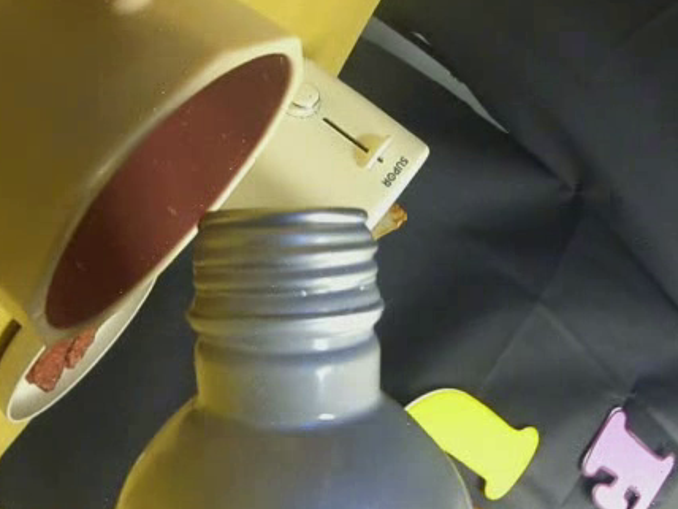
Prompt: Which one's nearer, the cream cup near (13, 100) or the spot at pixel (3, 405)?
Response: The cream cup near (13, 100) and the spot at pixel (3, 405) differ in depth, and the closer of them is the cream cup near (13, 100).

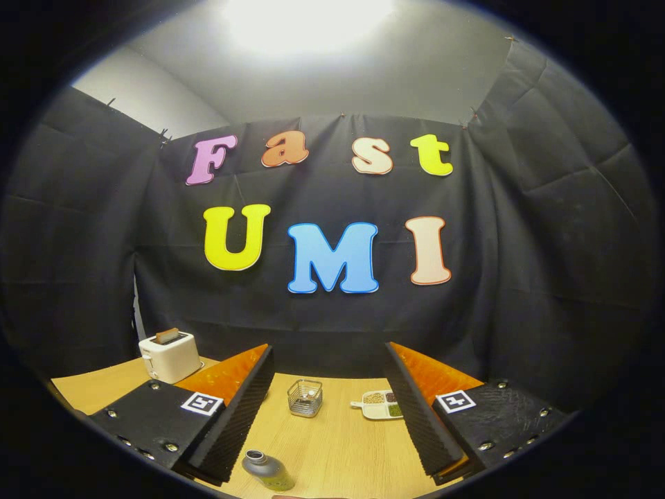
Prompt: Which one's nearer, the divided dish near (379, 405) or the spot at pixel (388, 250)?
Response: The divided dish near (379, 405) and the spot at pixel (388, 250) differ in depth, and the closer of them is the divided dish near (379, 405).

